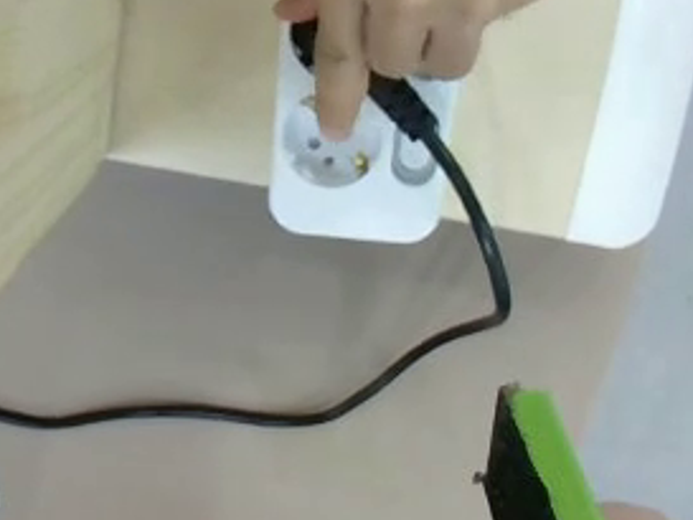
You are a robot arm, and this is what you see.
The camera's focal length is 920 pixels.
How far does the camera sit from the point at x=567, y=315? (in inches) Around 19.1 inches.
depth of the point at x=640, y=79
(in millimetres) Around 383 millimetres.
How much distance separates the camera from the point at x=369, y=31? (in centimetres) Around 28.1 centimetres.
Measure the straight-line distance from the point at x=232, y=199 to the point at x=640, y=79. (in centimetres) Around 20.6 centimetres.
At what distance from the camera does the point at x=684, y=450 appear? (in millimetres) Around 1600 millimetres.
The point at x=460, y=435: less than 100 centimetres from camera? Yes.
